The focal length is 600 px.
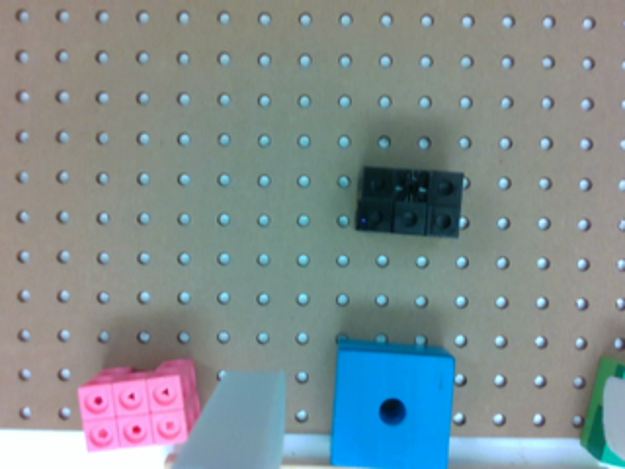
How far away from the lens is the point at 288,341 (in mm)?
384

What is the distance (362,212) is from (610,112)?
0.574 feet

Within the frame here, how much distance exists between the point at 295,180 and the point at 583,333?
0.208 meters

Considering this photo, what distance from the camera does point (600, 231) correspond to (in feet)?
1.256

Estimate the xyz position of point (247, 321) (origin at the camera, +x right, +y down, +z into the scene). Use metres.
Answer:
(-0.043, 0.056, 0.383)

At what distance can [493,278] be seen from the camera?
0.383 m

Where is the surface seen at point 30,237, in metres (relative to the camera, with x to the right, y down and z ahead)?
(-0.180, 0.003, 0.383)

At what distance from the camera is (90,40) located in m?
0.379

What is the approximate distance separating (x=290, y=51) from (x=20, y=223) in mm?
202

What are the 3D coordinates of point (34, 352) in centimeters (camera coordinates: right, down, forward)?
(-17.9, 7.6, 38.6)

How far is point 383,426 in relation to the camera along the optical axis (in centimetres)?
35.6

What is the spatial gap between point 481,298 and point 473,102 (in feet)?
0.406

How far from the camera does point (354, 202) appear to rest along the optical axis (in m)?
0.381

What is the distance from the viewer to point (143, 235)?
1.254 feet

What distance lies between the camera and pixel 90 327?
385mm

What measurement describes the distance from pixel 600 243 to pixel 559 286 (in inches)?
1.47

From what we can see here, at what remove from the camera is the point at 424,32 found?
0.378m

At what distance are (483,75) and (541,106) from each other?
0.042 meters
